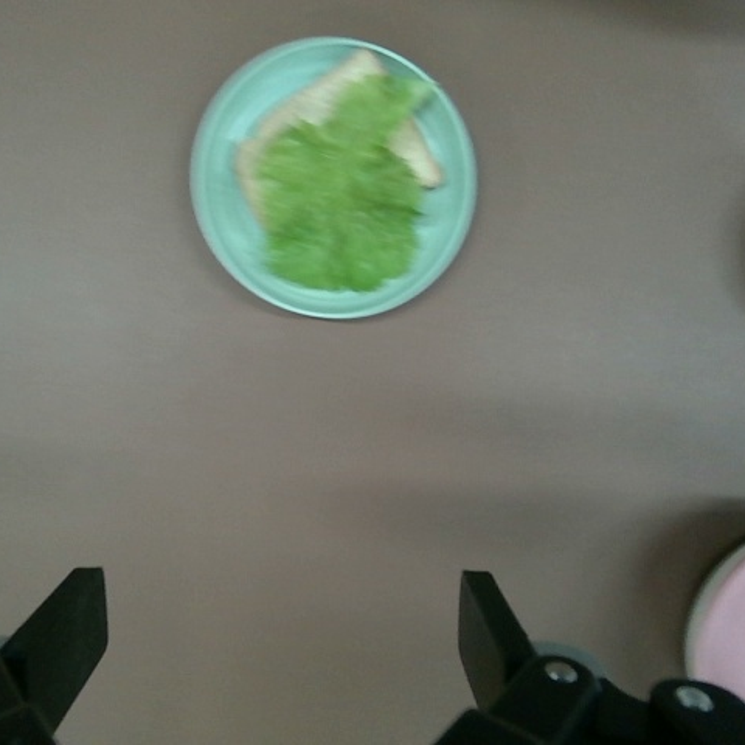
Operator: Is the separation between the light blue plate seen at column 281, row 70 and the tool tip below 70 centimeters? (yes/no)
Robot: yes
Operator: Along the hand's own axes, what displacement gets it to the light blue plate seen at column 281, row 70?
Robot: left by 1.7 centimeters, up by 25.8 centimeters, forward by 28.5 centimeters
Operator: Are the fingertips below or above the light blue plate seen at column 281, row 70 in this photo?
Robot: below
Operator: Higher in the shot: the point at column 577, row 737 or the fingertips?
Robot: the fingertips
